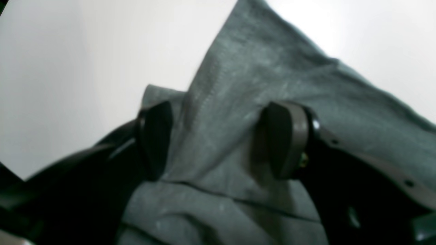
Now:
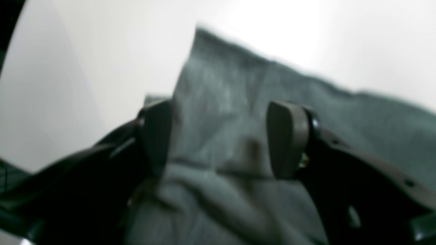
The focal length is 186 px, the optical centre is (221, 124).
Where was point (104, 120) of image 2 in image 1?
[97, 109]
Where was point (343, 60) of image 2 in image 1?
[425, 88]
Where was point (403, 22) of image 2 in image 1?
out of view
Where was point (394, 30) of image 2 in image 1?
out of view
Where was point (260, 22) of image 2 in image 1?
[328, 18]
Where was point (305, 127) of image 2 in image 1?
on the gripper
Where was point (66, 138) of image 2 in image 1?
[41, 124]
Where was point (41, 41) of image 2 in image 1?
out of view
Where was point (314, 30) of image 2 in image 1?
[395, 42]
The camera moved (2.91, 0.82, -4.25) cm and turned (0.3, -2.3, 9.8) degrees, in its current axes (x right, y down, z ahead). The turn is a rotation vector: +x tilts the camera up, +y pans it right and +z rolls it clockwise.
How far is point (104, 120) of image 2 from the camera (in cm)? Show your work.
Match in image 1: (97, 109)
Lens distortion: small
Without the rotation = (97, 109) rotated by (-0.3, 2.3, -9.8) degrees = (107, 130)
Disparity in y = 130 − 120 = 10 px
Pixels from centre = 130 − 124 = 6 px
Depth = (focal length × move down − pixels from centre × move ahead) ÷ disparity = (186 × 0.82 − 6 × (-4.25)) ÷ 10 = (152.52 − (-25.5)) ÷ 10 = 178.02 ÷ 10 = 17.8 cm
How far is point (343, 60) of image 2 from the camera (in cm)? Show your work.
Match in image 1: (425, 88)
Lens distortion: too large to triangulate
Depth ≈ 15.5 cm
